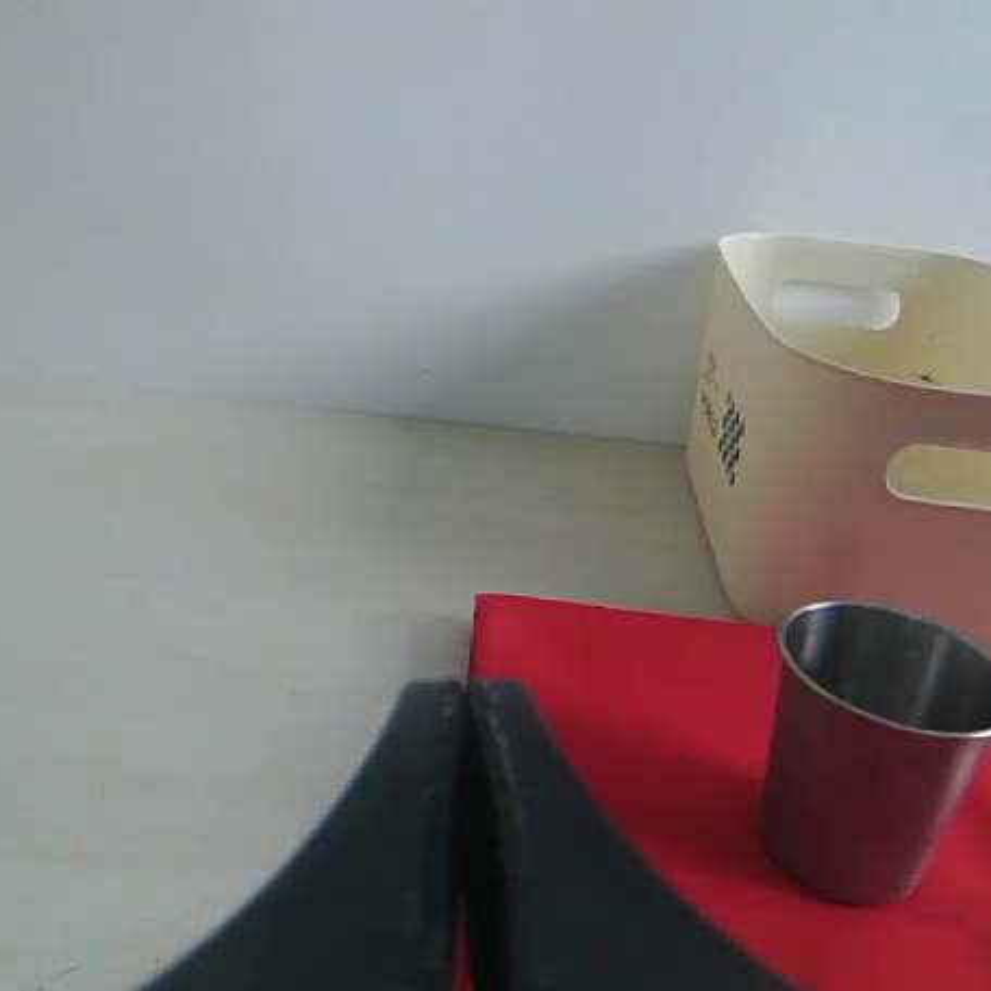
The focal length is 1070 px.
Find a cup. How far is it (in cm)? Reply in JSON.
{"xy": [881, 750], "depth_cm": 32.6}
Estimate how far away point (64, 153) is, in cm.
63.8
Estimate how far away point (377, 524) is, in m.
0.575
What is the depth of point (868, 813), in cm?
33.8
